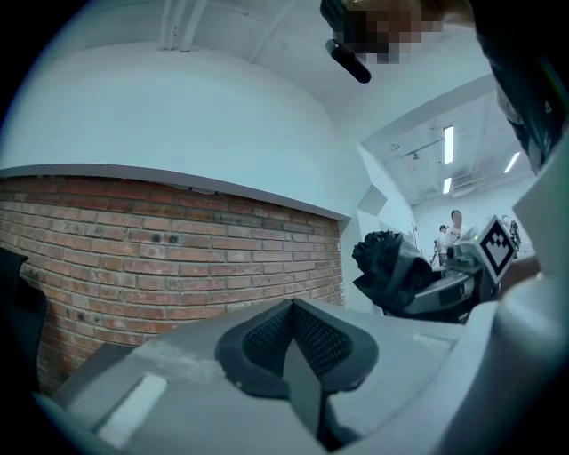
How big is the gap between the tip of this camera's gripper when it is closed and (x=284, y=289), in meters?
0.61

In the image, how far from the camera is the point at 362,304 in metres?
0.80

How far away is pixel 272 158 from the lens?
25.06 inches

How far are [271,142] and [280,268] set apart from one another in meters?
0.69

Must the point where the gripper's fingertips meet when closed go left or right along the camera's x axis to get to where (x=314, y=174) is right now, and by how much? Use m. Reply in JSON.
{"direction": "right", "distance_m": 0.162}

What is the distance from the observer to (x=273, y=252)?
68.0 cm

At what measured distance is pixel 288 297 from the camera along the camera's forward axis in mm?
665

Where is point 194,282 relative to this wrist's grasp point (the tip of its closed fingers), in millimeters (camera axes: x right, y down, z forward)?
(-377, 153, 338)

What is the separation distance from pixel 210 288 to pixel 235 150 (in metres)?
0.60

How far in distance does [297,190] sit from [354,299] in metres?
0.85

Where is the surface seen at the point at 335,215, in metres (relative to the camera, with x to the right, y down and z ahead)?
(0.339, -0.103, 0.913)

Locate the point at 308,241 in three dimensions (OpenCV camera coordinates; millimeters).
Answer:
(135, 72, 836)

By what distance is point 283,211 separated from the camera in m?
0.78

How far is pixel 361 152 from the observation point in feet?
3.10

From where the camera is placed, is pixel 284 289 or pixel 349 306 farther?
pixel 349 306

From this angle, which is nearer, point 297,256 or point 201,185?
point 201,185

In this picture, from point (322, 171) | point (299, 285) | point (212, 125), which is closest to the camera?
point (212, 125)

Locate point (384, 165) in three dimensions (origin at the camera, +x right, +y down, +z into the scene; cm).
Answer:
(222.3, -147.9, 250.8)

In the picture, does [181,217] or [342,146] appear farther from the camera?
[342,146]

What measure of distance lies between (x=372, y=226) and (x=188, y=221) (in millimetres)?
1250

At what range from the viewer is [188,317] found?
39.7 cm

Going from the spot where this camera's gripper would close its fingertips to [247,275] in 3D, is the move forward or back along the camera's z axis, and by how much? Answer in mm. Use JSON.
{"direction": "forward", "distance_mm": 470}

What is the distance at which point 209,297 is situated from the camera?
18.29 inches

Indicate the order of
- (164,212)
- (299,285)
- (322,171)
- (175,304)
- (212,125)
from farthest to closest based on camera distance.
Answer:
(322,171)
(299,285)
(212,125)
(164,212)
(175,304)

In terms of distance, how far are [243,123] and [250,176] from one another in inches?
13.68

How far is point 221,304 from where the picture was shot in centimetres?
48.5

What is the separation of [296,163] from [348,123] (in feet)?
3.28
